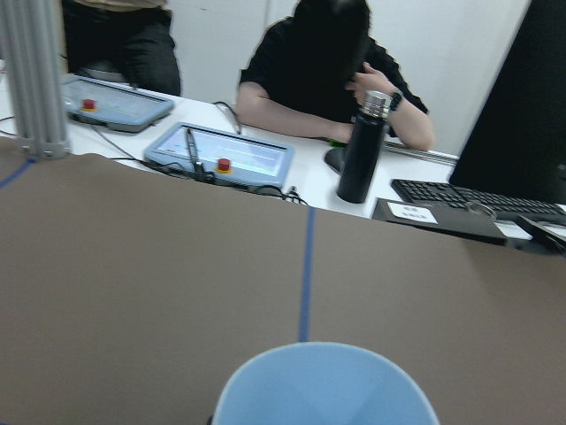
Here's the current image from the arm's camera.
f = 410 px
(1) How wide is the black bottle where the fingers would close on it? (Unit: centimeters) Round it. Tell me briefly.
Solution: Approximately 6 cm.
(2) Please compute the straight-line distance between the monitor near [514, 154] and the keyboard near [417, 192]. (Unit: centimeters) Round it. Tell me briefly.
Solution: Estimated: 28 cm.
(3) Compare the depth of the monitor near [514, 154] and the keyboard; which is closer to the camera? Tell me briefly.
Solution: Pretty sure it's the monitor.
(4) I'd like the real length of the black bottle, please. (Unit: centimeters) Round it. Tell me briefly.
Solution: Maybe 23 cm.
